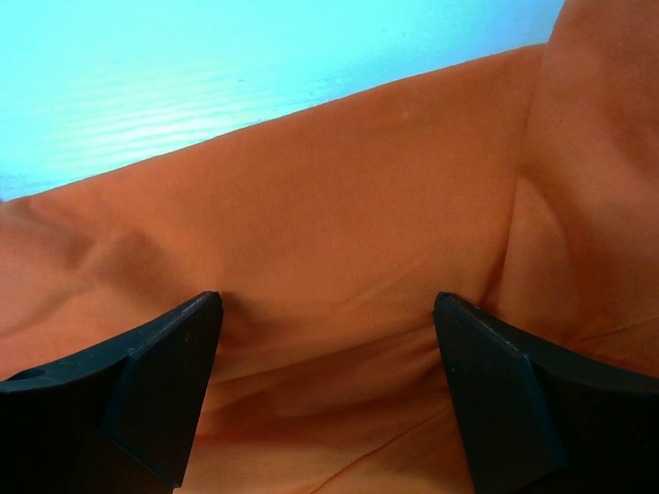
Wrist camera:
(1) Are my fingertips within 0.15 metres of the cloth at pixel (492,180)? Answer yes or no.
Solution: yes
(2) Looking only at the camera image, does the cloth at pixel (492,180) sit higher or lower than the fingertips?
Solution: higher
